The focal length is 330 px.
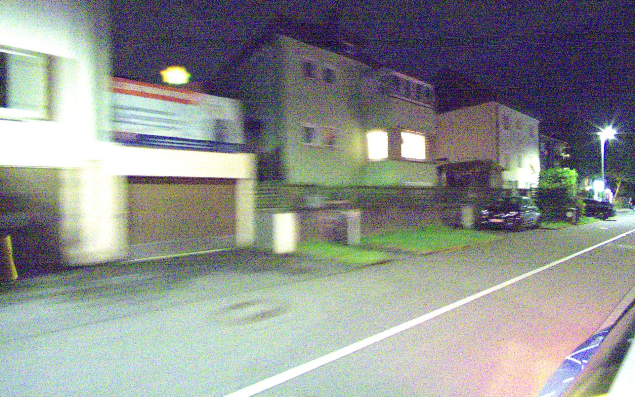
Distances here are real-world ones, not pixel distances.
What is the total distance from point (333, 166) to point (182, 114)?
293 inches

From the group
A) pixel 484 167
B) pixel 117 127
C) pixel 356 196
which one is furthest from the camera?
pixel 484 167

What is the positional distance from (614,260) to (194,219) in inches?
412

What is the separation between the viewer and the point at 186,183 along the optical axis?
919 centimetres

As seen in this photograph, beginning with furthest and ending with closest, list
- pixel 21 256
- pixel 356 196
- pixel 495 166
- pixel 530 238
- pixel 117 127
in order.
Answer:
1. pixel 495 166
2. pixel 530 238
3. pixel 356 196
4. pixel 117 127
5. pixel 21 256

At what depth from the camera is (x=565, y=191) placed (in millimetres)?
20117

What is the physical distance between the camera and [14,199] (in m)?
6.73

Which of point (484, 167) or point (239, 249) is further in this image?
point (484, 167)

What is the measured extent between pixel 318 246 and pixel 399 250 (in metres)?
2.21

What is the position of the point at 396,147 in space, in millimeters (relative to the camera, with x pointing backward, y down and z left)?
(-15112, -2086, -3816)

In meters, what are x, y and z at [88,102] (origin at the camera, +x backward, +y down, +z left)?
(-7.56, -2.05, 5.19)

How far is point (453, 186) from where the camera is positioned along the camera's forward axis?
19.9 metres

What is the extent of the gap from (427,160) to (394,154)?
8.53 ft

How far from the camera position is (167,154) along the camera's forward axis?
8696 millimetres

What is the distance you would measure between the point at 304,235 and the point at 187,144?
13.2ft

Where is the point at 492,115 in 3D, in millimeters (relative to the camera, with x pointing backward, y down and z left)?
(-21827, -5044, -11924)

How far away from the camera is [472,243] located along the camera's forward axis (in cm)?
992

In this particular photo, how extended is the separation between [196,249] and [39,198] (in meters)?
3.72

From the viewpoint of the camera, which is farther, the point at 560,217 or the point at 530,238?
the point at 560,217

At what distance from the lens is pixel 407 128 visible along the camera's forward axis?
622 inches

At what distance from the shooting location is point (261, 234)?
9.74 metres

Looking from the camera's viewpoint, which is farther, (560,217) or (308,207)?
(560,217)

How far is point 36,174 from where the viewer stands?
695 centimetres
